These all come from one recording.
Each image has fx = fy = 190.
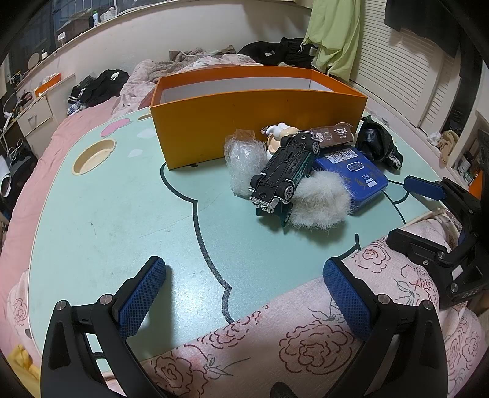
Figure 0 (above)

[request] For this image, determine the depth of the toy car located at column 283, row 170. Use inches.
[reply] 5.0 inches.
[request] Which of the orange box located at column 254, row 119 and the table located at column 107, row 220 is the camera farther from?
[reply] The orange box.
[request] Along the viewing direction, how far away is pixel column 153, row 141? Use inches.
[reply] 8.2 inches.
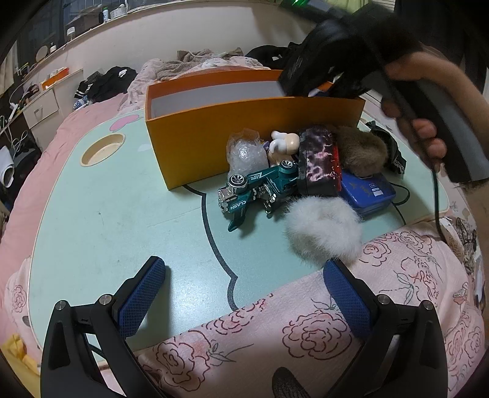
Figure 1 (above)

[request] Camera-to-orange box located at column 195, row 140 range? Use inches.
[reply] 5.9 inches.
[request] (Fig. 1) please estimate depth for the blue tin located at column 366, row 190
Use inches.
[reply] 5.9 inches.
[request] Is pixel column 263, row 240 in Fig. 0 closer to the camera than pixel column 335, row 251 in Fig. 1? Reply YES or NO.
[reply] NO.
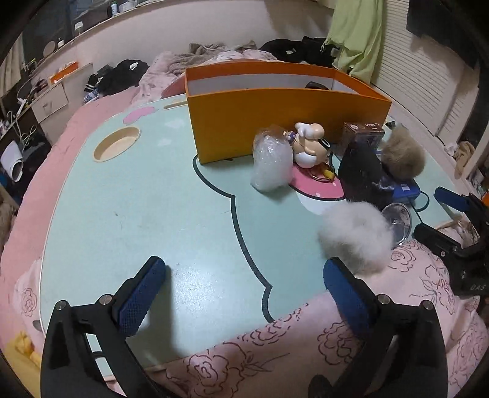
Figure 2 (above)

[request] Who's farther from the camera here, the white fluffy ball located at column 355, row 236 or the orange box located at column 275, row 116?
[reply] The orange box.
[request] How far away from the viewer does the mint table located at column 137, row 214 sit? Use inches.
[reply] 5.8 inches.
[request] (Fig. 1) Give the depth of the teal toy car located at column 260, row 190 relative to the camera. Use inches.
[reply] 5.9 inches.
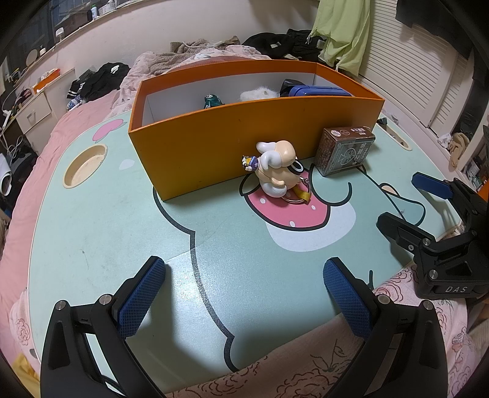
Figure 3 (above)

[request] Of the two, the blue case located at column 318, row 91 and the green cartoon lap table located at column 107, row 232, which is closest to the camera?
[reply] The green cartoon lap table.
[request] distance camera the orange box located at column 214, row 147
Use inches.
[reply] 4.7 inches.
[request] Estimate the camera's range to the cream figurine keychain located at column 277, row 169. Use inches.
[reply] 4.8 inches.
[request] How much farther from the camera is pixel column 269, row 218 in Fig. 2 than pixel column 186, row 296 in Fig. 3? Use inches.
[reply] 2.1 inches.
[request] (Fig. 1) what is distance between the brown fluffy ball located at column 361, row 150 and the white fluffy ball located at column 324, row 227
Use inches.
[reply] 3.7 inches.
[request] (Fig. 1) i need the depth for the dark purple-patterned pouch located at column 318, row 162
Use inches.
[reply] 5.2 inches.
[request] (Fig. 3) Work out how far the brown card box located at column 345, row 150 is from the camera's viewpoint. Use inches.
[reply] 5.5 inches.
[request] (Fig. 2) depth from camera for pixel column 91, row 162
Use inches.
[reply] 7.4 inches.
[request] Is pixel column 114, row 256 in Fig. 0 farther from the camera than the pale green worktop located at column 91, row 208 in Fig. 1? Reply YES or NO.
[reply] NO.
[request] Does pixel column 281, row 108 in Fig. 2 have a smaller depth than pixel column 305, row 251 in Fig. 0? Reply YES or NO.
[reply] NO.
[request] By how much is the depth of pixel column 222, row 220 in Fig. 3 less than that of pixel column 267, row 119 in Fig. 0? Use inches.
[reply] 1.4 inches.
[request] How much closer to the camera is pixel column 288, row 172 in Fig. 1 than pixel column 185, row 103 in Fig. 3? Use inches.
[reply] 1.7 inches.
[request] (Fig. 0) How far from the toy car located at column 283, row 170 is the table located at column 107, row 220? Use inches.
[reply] 6.0 inches.
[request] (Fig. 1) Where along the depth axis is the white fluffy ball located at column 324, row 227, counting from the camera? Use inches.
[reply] 4.6 inches.
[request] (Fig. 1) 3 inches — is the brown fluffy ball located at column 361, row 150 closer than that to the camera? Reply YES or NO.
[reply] NO.
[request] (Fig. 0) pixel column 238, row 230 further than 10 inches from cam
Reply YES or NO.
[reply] NO.
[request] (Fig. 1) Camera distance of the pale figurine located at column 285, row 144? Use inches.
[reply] 6.0 inches.
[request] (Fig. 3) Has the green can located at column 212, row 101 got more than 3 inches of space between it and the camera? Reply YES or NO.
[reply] YES.
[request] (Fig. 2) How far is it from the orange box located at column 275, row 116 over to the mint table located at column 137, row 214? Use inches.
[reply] 6.0 inches.
